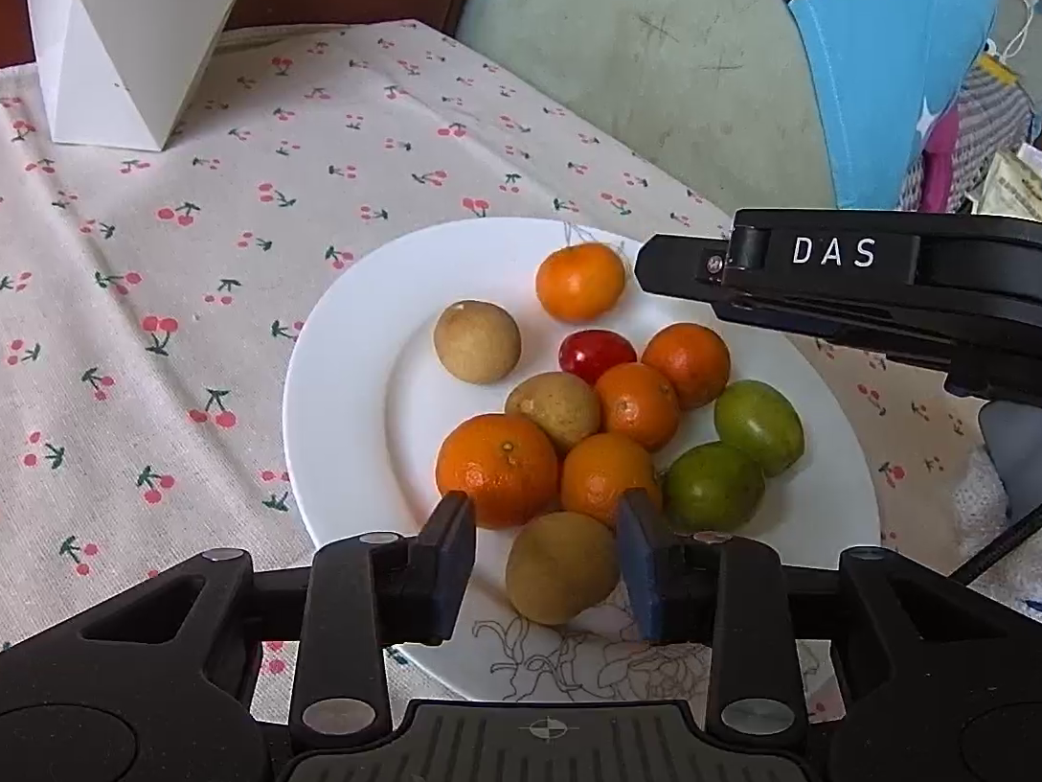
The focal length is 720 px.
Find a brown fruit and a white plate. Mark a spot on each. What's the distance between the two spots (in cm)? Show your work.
Brown fruit: pixel (561, 567), depth ≈ 16.8 cm
White plate: pixel (339, 402), depth ≈ 19.8 cm
Gap in the image plane ≈ 7.3 cm
Depth gap = 19.8 - 16.8 = 3.0 cm
Straight-line distance = √(gap in the image plane² + depth gap²) = √(7.3² + 3.0²) = 7.9 cm
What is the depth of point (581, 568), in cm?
16.9
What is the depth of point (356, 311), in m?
0.222
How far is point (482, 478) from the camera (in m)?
0.178
